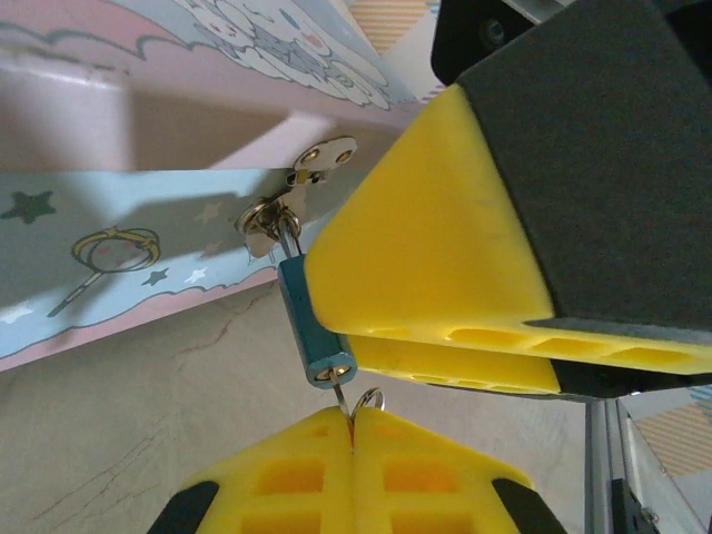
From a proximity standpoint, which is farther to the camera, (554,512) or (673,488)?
(673,488)

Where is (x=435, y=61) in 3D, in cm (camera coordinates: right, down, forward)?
(3.0, -7.3, 15.3)

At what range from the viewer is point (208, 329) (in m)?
0.156

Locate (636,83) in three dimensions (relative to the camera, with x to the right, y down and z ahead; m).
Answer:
(0.036, -0.023, 0.055)

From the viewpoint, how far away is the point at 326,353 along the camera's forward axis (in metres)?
0.085

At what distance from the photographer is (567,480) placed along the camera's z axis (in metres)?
0.325

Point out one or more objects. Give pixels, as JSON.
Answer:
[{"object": "blue padlock", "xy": [315, 323]}, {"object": "key", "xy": [340, 392]}]

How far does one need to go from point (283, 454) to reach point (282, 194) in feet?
0.185

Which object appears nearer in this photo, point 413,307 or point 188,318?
point 413,307

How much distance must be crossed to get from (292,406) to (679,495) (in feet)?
2.095

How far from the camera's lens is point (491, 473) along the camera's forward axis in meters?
0.065

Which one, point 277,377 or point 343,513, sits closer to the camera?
point 343,513

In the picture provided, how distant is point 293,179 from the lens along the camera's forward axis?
0.322 feet

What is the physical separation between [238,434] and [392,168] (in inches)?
4.50

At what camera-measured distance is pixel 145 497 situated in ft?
0.374

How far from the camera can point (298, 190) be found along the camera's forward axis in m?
0.104

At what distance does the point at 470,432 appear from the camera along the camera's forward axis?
25.5 centimetres
